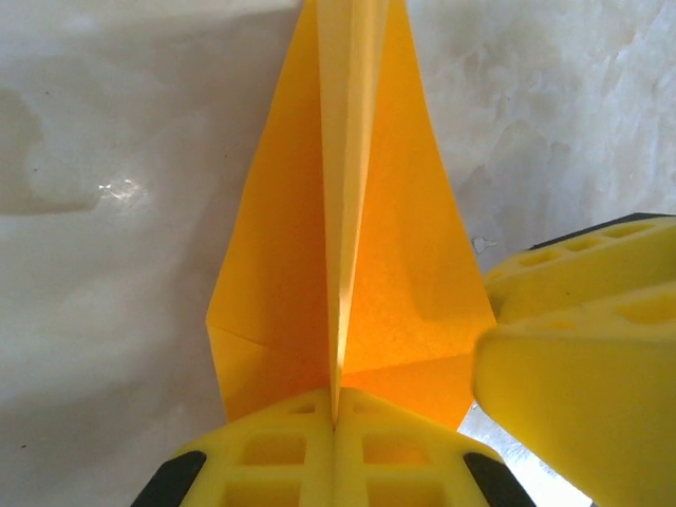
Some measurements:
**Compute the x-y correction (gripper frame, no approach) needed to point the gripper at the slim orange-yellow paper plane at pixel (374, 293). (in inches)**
right by 0.4 and up by 0.9

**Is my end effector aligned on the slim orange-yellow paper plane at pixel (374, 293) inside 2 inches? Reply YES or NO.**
YES

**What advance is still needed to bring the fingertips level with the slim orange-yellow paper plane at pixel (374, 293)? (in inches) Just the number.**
0.6

